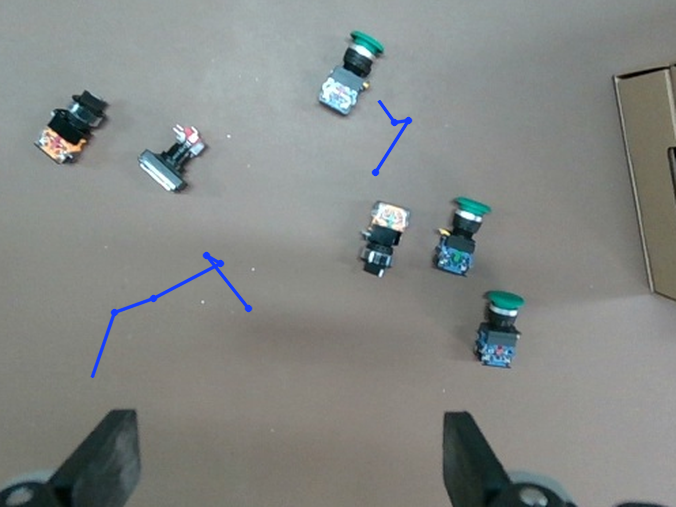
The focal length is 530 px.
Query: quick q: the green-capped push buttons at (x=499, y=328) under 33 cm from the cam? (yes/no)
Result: No.
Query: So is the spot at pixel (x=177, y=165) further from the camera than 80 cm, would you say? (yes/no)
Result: No.
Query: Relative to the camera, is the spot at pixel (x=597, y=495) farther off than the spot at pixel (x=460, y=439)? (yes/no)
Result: Yes.
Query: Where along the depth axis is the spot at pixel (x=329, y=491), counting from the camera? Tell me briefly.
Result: About 62.2 cm.
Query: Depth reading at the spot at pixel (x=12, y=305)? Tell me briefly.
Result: Approximately 56.8 cm.
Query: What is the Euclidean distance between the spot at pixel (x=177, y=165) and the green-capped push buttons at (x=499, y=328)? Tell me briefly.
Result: Somewhere around 38.4 cm.
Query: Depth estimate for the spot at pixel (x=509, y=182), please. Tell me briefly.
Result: 57.0 cm, roughly.
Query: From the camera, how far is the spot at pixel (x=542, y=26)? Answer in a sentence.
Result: I'd estimate 54.4 cm.
